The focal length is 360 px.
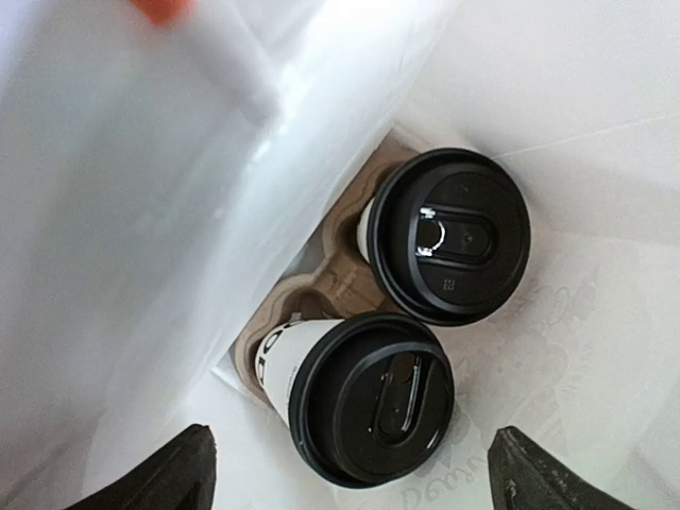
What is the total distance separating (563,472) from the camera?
0.204ft

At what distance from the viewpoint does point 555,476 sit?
0.201 feet

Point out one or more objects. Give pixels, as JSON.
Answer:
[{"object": "cardboard carrier", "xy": [319, 278]}]

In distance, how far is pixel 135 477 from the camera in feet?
0.196

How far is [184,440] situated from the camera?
3.13 inches
